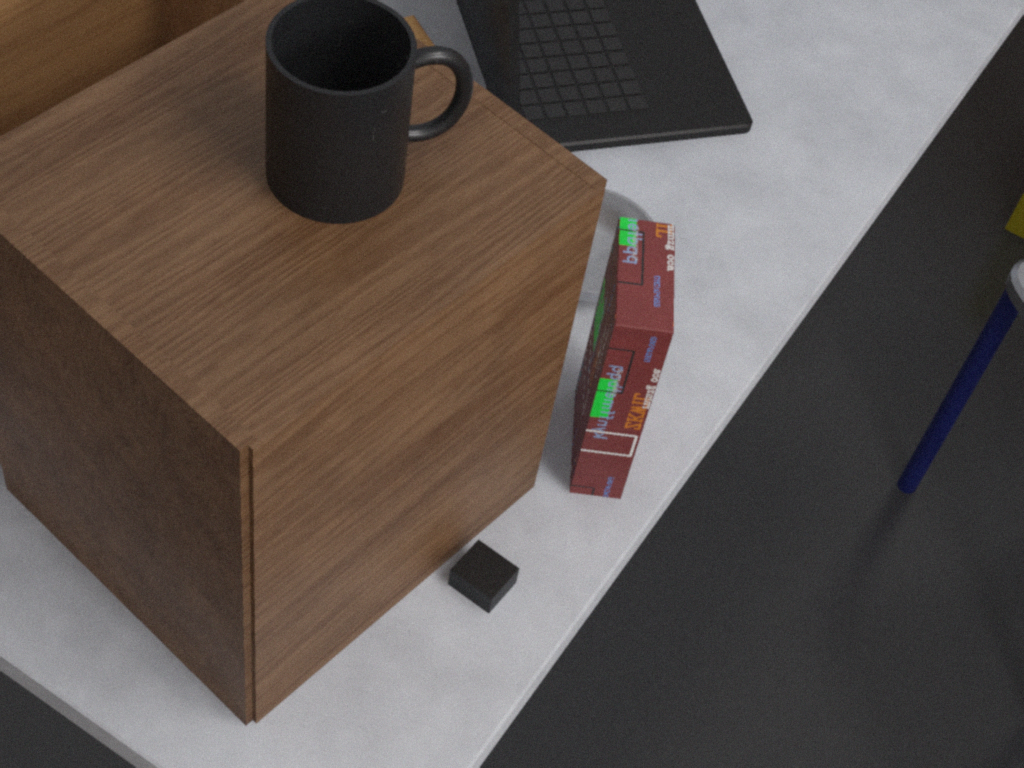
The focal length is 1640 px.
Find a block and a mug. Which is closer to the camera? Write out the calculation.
Block: pixel (483, 576), depth ≈ 111.9 cm
Mug: pixel (349, 131), depth ≈ 84.6 cm
Compare the depths: 84.6 < 111.9
Closer to the camera: mug
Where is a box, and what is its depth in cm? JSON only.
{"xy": [623, 356], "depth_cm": 106.3}
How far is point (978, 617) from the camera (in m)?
2.204
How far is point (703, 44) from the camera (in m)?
1.490
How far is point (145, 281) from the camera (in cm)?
86.2
